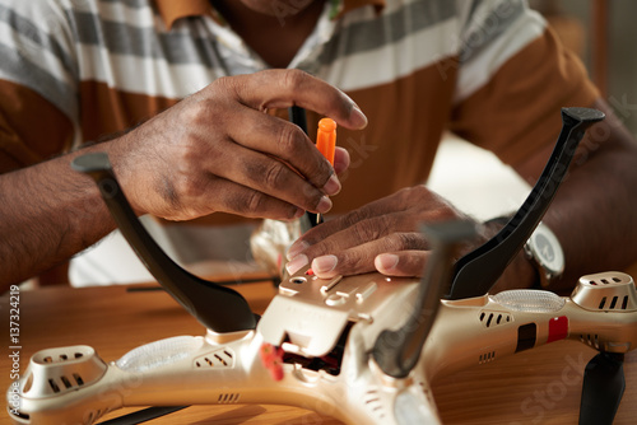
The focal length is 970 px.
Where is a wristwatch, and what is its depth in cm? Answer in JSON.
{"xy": [545, 253], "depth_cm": 74.8}
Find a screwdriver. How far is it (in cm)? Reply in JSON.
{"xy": [326, 144], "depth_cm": 64.3}
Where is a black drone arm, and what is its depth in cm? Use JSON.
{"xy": [529, 213], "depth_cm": 58.3}
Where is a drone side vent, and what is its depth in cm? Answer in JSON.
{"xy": [215, 359], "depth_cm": 56.0}
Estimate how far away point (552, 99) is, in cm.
100.4
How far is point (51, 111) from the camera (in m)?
0.925
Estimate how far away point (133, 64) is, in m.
0.974
